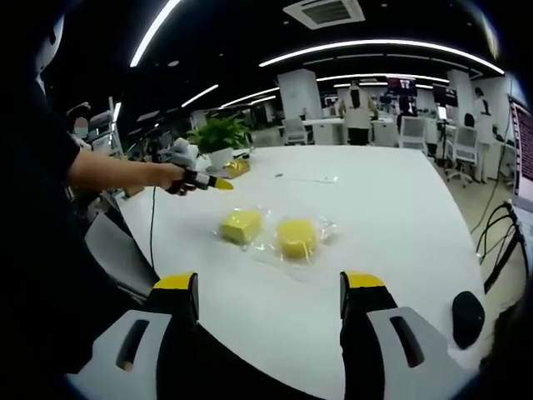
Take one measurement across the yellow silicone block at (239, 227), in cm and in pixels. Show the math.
True size ≈ 10.2 cm
Opposite edges: (221, 227), (261, 227)
Size in the image = 261 − 221 = 40 px
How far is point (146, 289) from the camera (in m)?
0.25
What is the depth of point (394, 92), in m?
2.17
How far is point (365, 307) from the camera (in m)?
0.06
